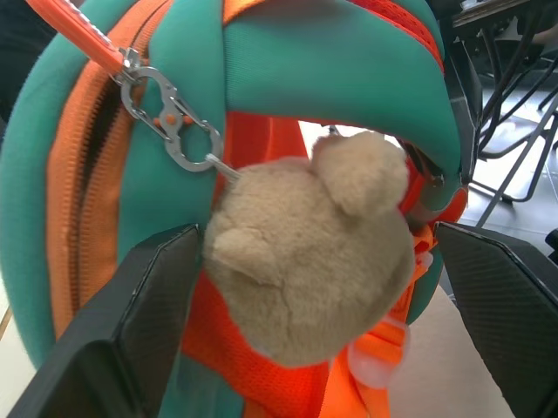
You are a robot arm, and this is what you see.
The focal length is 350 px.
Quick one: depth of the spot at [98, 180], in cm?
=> Roughly 9.0 cm
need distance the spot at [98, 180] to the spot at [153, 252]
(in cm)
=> Roughly 3.2 cm
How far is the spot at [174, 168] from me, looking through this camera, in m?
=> Roughly 0.093 m
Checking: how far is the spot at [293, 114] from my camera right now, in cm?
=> Roughly 9.7 cm
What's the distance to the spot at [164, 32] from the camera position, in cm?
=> Roughly 9.0 cm
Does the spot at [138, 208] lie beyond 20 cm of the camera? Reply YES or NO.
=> NO
